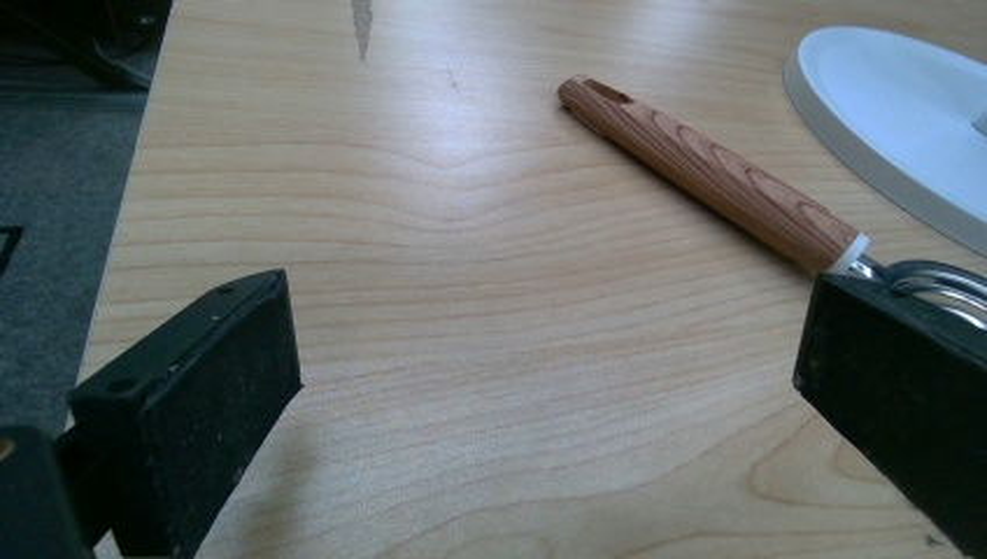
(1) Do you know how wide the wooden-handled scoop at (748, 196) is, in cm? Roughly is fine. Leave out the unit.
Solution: 2
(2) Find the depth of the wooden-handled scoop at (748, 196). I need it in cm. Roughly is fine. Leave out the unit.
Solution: 17
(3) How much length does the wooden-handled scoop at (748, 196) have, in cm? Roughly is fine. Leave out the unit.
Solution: 12
